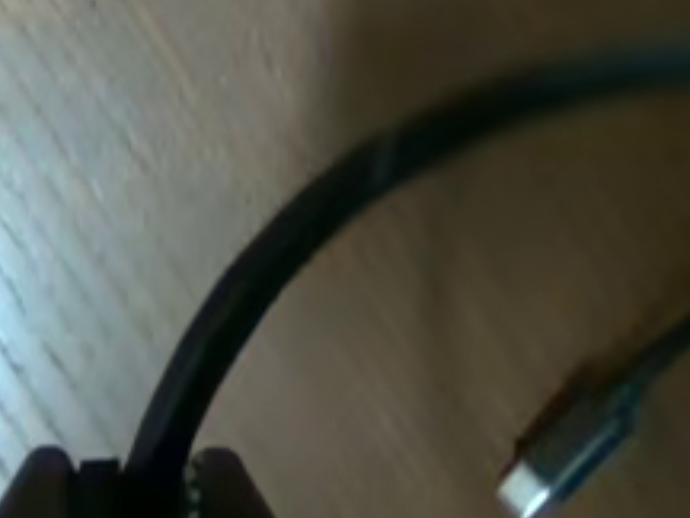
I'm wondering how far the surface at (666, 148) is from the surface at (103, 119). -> The straight-line distance between the surface at (103, 119) and the surface at (666, 148) is 10.4 cm.
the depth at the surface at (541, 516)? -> The z-distance from the camera to the surface at (541, 516) is 21.8 cm.
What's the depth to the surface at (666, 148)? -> In this image, the depth of the surface at (666, 148) is roughly 20.6 cm.
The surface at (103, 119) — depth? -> The distance from the camera to the surface at (103, 119) comes out to 18.7 cm.
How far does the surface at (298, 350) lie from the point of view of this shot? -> From the look of it, the surface at (298, 350) is 20.3 cm from the camera.
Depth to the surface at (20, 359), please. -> The range from the camera to the surface at (20, 359) is 19.4 cm.
